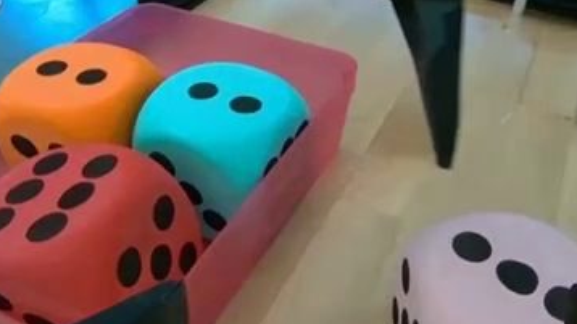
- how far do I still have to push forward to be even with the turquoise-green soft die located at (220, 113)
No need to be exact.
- Roughly 18 cm ahead of the tips.
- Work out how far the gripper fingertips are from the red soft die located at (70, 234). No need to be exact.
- It measures 14 cm.
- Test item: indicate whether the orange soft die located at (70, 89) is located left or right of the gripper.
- Looks like left.
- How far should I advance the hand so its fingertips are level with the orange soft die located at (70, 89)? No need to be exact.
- Roughly 19 cm ahead of the tips.
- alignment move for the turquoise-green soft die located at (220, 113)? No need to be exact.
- It needs 7 cm to the left and 1 cm up.
